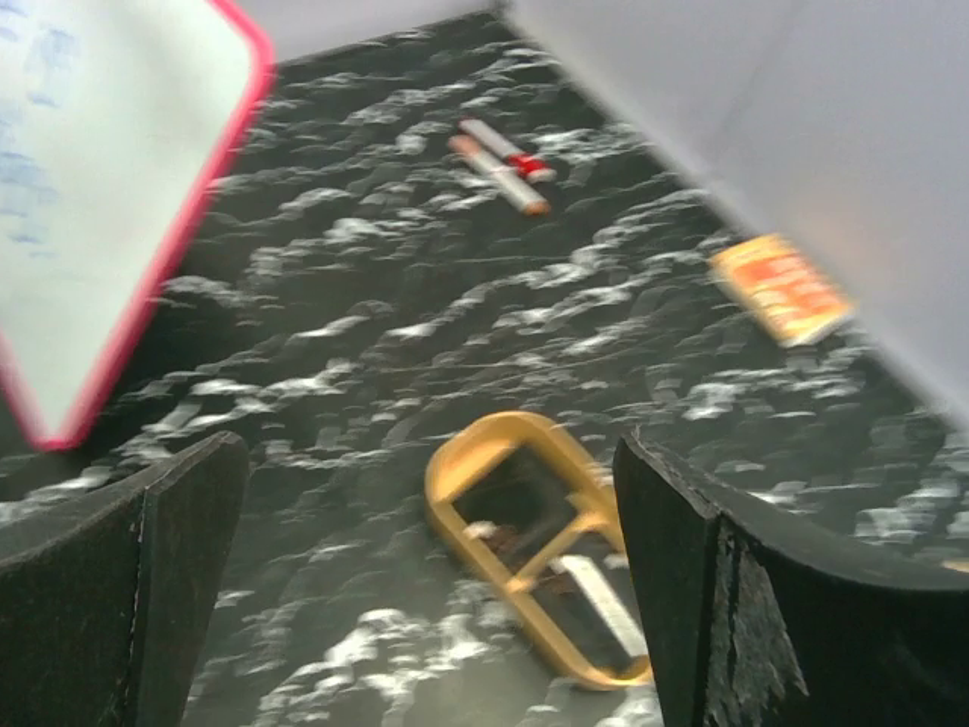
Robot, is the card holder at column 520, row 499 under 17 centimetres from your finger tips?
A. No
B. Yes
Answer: A
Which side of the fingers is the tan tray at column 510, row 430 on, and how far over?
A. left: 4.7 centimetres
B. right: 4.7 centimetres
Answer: B
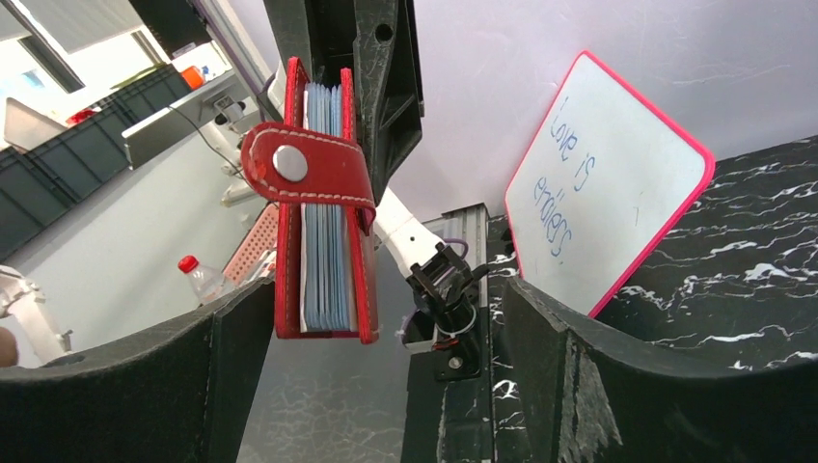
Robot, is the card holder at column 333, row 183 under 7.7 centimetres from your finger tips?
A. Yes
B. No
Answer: A
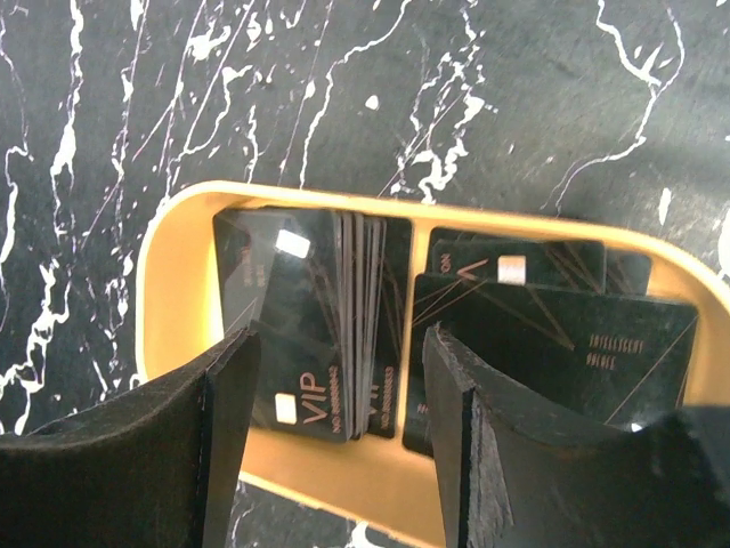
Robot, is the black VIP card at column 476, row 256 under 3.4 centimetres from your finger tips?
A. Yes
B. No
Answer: B
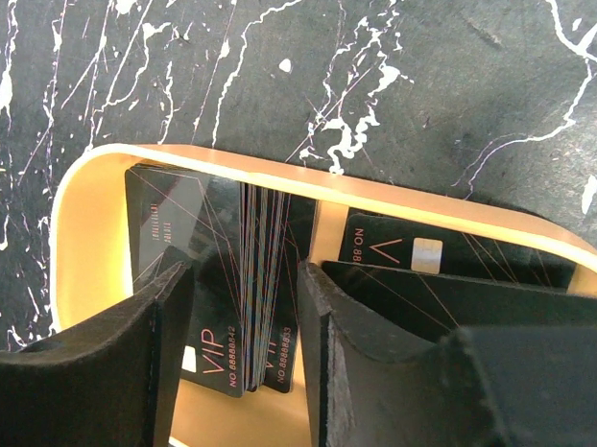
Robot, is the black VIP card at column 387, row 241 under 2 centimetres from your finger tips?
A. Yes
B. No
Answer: B
